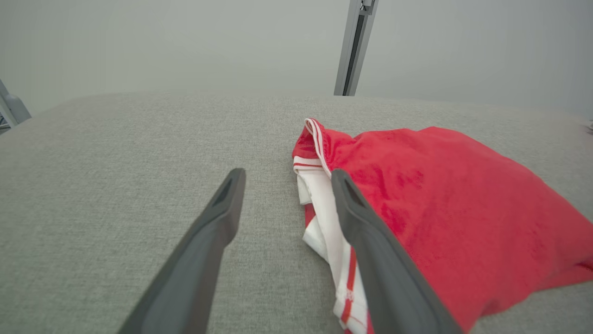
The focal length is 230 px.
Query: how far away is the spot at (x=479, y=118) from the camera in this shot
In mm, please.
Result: I'd estimate 340 millimeters.
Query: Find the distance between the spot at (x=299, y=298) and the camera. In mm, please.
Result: I'd estimate 134 millimeters.
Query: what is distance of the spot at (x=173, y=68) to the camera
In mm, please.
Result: 608 millimeters from the camera.
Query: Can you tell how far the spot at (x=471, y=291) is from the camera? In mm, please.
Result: Approximately 124 millimeters.
